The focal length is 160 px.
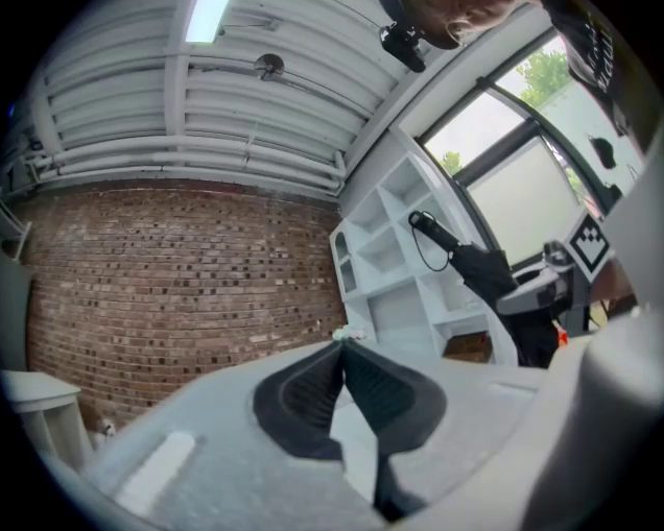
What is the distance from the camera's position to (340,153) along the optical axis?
1.519 meters

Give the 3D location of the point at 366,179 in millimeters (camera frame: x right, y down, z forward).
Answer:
(348, -866, 1447)

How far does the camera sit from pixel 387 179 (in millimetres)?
875

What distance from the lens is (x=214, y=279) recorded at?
95.7 centimetres

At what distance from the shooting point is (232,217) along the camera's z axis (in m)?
1.167

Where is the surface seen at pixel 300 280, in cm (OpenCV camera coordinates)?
(-26.1, 12.0, 127.3)

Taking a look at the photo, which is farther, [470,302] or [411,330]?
[411,330]

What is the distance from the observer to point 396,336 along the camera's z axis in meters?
1.089

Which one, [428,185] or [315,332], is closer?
[428,185]

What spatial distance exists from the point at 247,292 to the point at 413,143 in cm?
168.6

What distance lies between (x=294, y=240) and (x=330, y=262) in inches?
15.21

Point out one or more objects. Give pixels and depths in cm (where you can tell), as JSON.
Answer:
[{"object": "brick wall", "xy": [176, 282]}, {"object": "umbrella", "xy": [470, 263], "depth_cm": 19.1}]

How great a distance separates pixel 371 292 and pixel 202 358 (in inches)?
46.34

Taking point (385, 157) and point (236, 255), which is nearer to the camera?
point (236, 255)

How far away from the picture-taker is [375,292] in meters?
1.062

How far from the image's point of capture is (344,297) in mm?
1235

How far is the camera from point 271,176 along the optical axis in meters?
1.342

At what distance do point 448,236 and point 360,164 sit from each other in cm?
166.7
